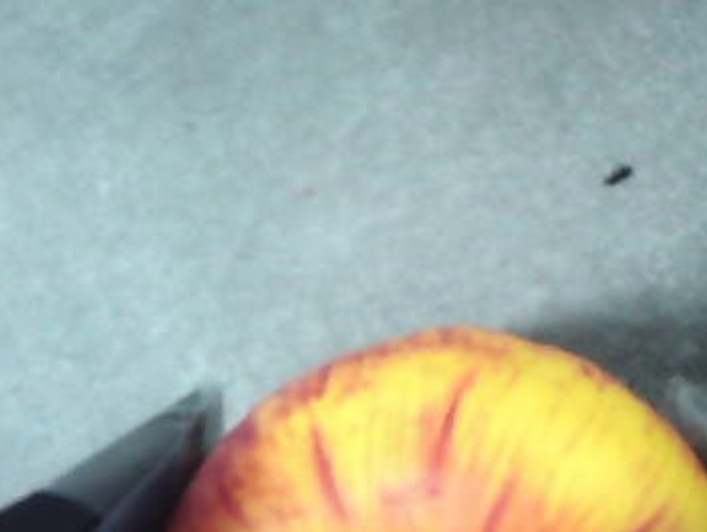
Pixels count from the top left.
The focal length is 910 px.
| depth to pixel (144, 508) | 10.2 centimetres |
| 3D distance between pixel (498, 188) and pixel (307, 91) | 3.9 centimetres |
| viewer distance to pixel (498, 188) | 15.6 centimetres |
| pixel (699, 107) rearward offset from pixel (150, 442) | 3.9 centimetres |
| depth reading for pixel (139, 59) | 17.3 centimetres |
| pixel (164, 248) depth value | 16.7 centimetres |
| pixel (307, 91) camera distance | 16.6 centimetres |
